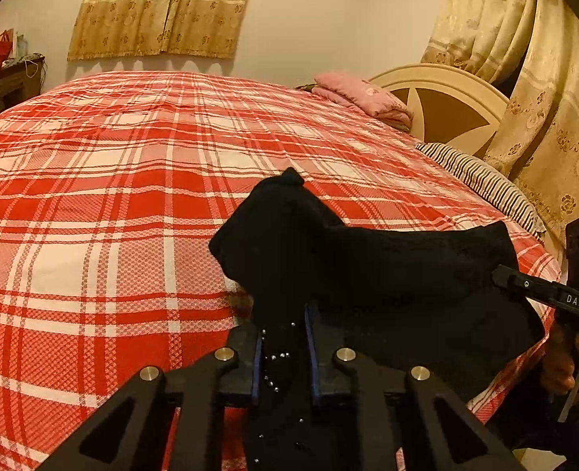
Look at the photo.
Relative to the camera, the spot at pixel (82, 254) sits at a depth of 12.1 cm.
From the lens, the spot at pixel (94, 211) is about 15.0 cm away.
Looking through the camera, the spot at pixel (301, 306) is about 10.3 cm away.
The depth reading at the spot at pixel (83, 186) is 16.6 cm.
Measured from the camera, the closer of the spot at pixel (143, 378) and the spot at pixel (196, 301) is the spot at pixel (143, 378).
